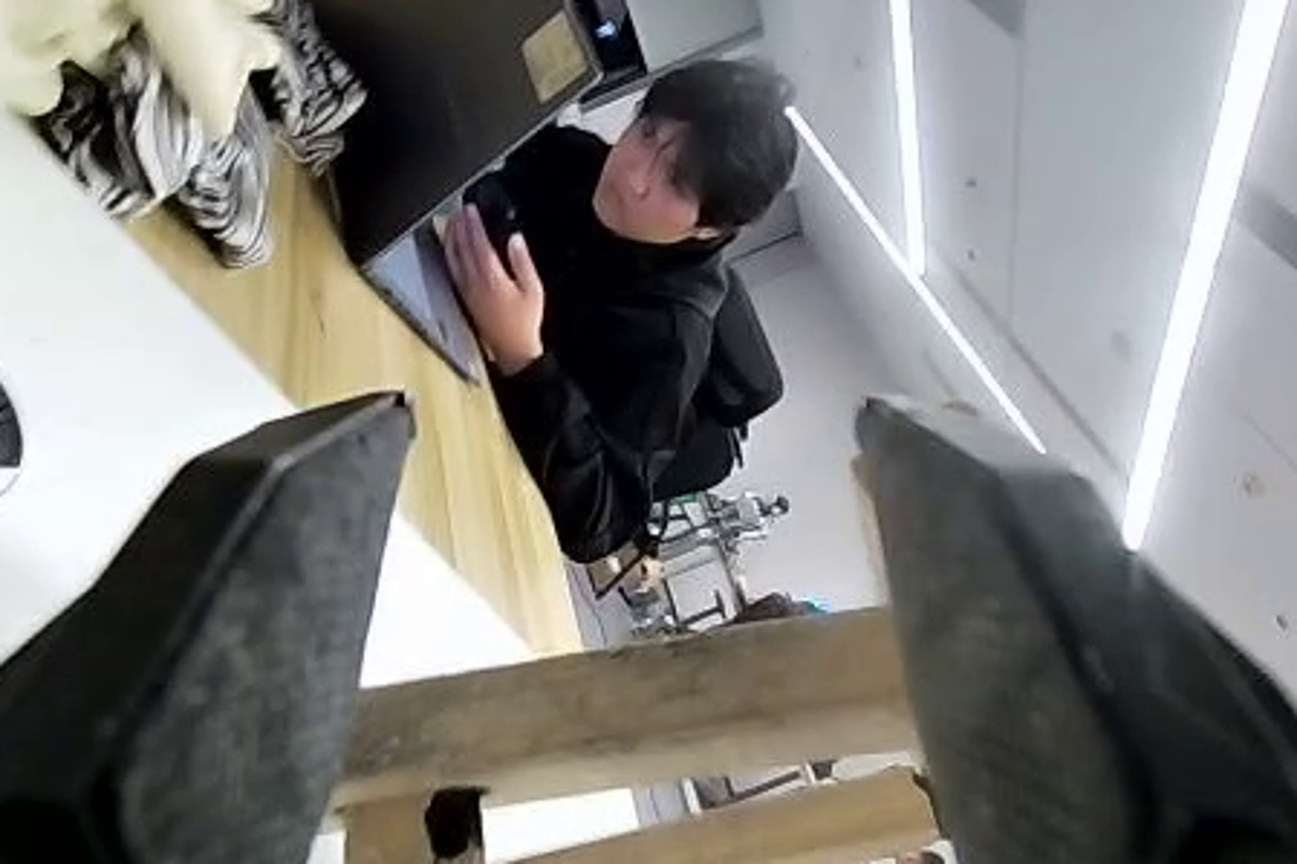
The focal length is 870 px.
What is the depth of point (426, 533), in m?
0.593
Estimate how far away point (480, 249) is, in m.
0.935
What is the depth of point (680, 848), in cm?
24.0
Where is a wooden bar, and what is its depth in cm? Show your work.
Location: (772, 694)
Edges: (609, 650), (628, 785)
Apparent size = sqrt((628 - 609)**2 + (785 - 650)**2) = 136 px
Real size ~ 1.9 cm
Distance = focal length * real size / apparent size = 870 * 1.9 / 136 = 12.2 cm
